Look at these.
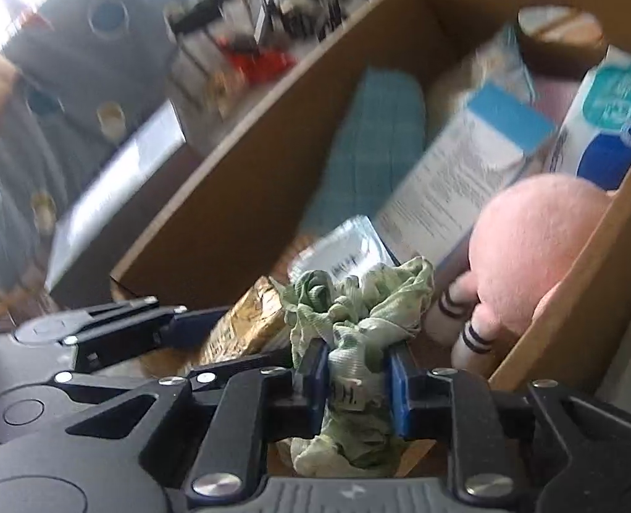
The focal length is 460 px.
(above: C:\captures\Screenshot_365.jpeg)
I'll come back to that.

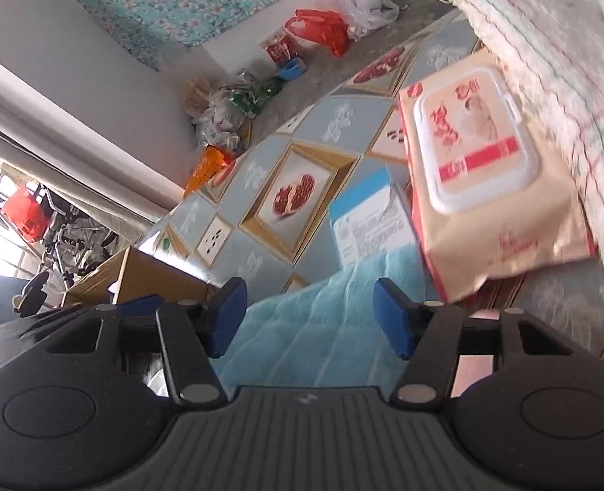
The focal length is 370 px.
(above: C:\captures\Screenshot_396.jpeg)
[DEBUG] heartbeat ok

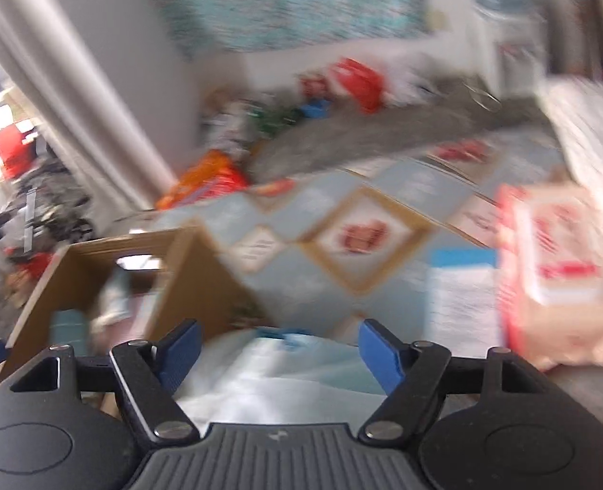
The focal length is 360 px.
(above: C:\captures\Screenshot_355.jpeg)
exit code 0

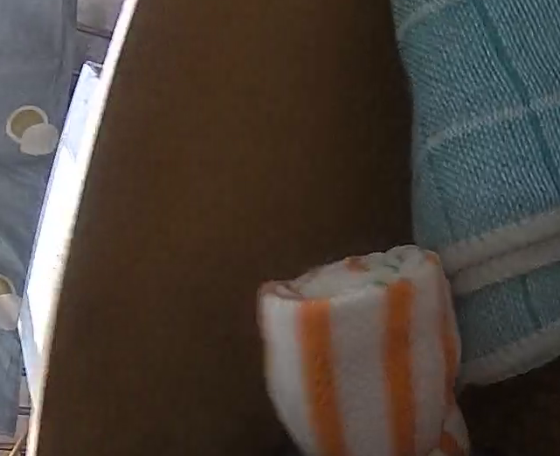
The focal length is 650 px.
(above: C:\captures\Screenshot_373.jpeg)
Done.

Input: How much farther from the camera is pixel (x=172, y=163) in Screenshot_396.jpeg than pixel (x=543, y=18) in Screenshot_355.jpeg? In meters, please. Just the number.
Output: 0.781
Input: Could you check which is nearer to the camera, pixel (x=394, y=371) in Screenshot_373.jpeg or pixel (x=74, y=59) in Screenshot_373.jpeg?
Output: pixel (x=394, y=371) in Screenshot_373.jpeg
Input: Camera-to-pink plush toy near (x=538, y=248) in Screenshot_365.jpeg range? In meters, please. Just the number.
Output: 0.197
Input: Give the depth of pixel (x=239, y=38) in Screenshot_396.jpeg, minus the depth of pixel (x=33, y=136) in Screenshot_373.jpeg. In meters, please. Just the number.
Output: -0.596
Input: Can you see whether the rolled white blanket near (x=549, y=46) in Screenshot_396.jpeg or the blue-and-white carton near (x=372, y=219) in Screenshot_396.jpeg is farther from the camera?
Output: blue-and-white carton
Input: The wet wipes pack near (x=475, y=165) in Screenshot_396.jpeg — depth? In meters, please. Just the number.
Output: 0.216
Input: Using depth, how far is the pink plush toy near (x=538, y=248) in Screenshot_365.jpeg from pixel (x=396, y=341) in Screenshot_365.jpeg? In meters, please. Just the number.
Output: 0.115
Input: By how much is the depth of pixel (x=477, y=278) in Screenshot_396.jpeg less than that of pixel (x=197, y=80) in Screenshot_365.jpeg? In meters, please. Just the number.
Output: 2.125
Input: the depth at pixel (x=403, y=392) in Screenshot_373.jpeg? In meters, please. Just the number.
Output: 0.115
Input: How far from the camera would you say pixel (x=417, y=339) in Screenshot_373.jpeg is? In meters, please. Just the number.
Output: 0.116
